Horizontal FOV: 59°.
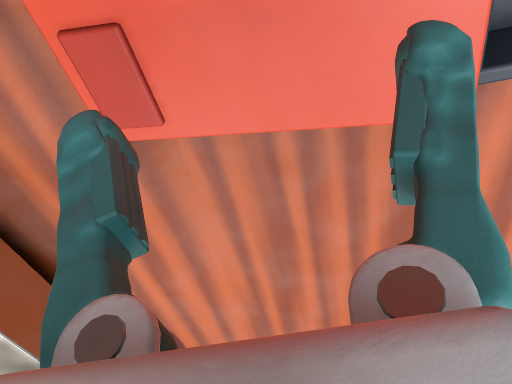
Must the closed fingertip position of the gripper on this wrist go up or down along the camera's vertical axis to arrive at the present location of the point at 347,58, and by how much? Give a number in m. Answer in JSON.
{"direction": "up", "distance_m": 0.023}

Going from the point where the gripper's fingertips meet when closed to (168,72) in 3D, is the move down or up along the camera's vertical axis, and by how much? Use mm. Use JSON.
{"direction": "up", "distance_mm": 23}

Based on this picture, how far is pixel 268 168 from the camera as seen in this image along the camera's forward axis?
266 millimetres

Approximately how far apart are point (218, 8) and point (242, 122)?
0.050m

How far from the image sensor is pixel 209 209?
29.2 cm

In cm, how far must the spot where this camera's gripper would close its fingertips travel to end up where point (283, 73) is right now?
5.4

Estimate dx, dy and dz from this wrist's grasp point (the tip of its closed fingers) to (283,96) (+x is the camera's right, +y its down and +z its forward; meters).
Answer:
(0.011, -0.013, 0.057)

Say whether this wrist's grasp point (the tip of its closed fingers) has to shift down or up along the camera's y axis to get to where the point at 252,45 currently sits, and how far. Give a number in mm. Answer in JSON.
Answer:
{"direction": "up", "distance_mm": 29}

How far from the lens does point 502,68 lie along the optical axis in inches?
7.04

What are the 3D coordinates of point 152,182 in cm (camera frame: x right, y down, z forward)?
(-6.3, -0.6, 27.3)

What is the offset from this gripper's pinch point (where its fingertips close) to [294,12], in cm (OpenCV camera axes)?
(1.3, -3.6, 3.0)

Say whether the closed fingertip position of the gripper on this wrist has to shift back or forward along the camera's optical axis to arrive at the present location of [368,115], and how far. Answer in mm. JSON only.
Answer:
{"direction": "forward", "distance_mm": 57}

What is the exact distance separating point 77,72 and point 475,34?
150 millimetres

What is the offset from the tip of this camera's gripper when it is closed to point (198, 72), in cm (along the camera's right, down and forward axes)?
(-2.2, -2.2, 5.4)

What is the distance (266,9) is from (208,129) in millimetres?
62

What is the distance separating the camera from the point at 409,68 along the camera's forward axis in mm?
96

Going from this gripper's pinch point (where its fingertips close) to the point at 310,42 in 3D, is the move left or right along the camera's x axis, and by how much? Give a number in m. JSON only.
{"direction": "right", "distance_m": 0.020}

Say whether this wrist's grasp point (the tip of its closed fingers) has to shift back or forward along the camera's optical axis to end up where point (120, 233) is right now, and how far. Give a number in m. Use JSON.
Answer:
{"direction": "back", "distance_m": 0.021}

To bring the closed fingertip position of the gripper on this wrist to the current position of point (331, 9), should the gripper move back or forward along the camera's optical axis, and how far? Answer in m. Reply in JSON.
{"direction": "forward", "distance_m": 0.027}

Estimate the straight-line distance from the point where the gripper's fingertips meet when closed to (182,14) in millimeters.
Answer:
58
